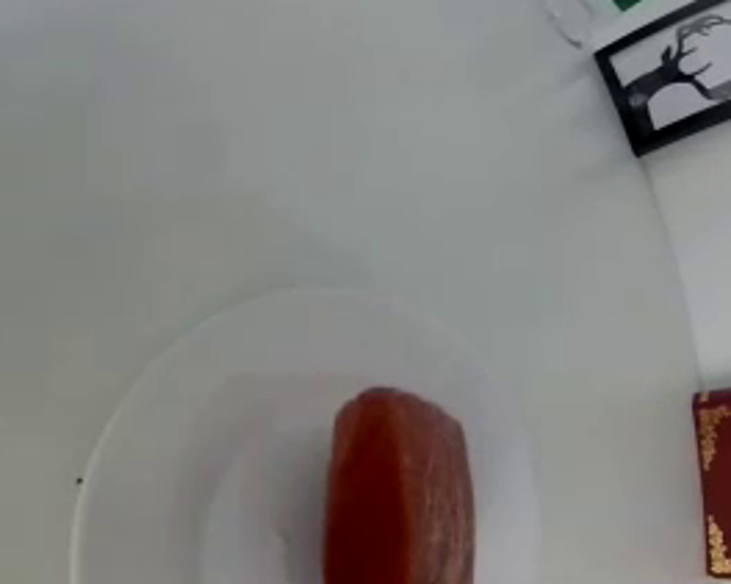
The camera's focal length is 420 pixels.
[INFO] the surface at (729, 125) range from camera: 34 centimeters.
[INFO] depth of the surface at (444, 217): 18 centimeters.
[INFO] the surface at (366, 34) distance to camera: 20 centimeters.
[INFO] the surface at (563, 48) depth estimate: 40 centimeters.
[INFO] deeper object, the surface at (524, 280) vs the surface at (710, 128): The surface at (710, 128).
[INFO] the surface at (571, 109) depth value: 33 centimeters.
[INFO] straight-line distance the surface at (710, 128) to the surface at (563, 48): 17 centimeters.
